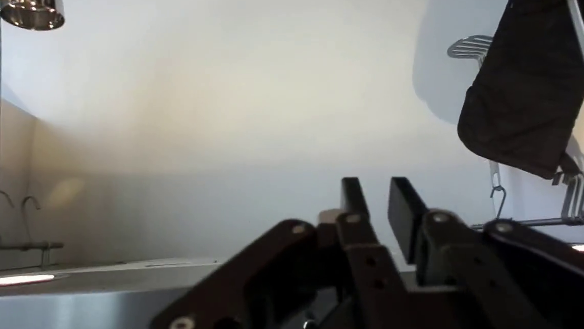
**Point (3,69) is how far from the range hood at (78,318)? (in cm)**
~69 centimetres

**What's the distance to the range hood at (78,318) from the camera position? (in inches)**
~8 inches

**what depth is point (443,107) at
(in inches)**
~29 inches

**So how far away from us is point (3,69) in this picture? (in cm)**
~69 centimetres

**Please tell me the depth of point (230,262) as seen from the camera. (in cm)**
~10 centimetres

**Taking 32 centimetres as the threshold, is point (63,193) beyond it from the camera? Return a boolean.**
True

